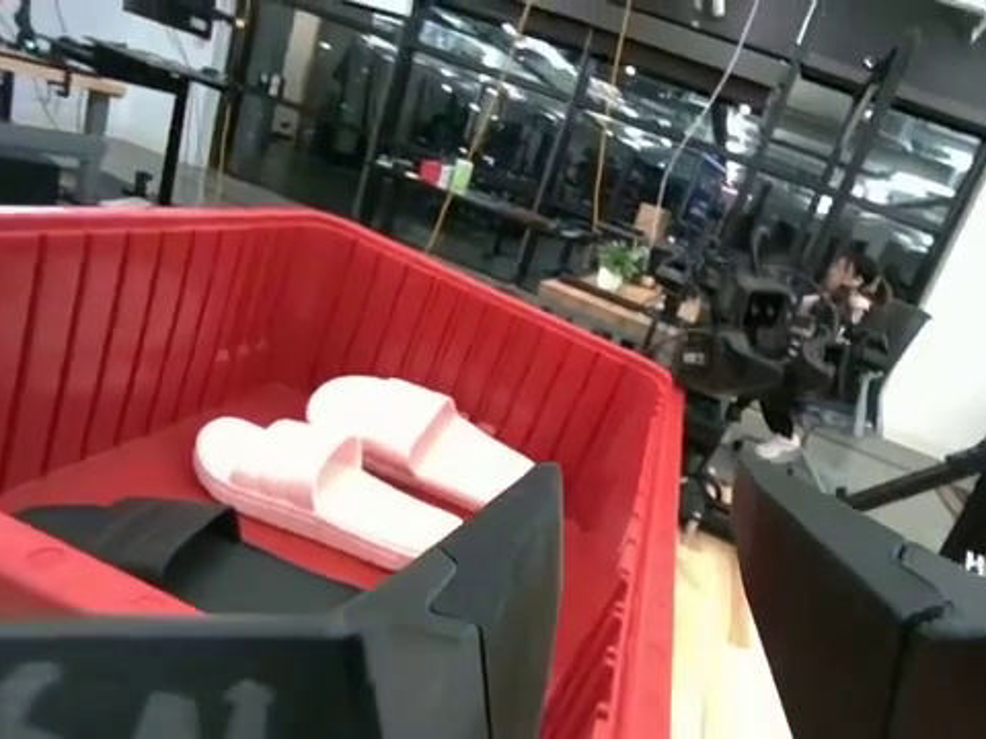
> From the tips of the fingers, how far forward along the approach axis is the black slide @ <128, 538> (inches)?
9.7 in
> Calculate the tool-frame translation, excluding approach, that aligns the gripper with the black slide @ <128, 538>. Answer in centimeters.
29.5 cm left / 17.5 cm down
